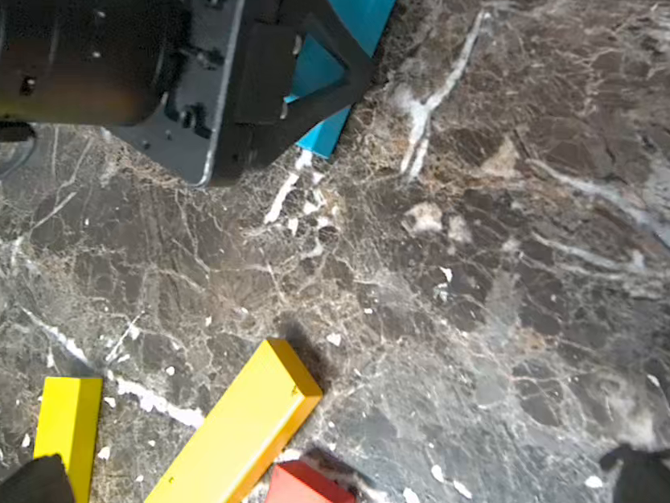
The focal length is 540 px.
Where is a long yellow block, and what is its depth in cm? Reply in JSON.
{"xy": [270, 396], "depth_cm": 21.4}
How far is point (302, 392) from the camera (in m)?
0.208
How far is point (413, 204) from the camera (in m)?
0.219
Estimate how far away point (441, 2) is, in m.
0.235
